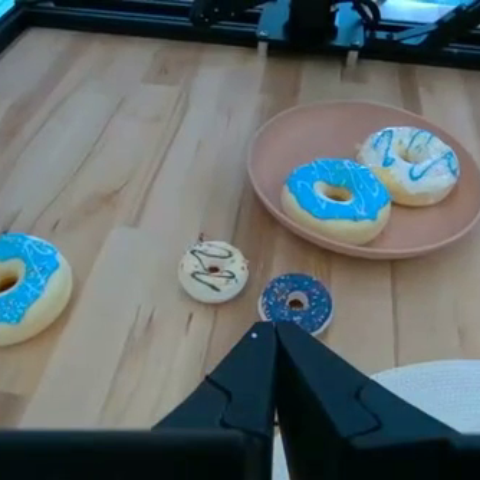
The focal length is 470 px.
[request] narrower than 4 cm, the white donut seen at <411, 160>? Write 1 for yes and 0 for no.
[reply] 0
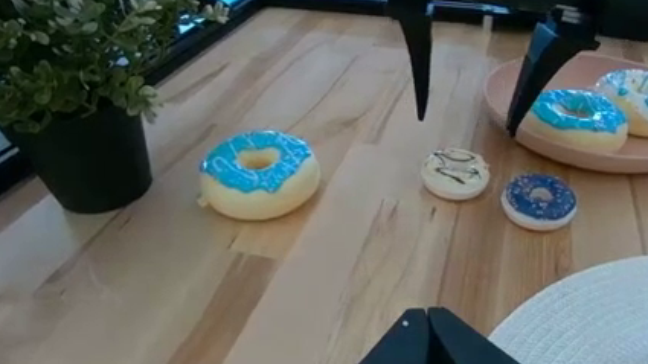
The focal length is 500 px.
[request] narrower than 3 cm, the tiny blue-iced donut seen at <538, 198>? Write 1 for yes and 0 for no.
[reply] 0
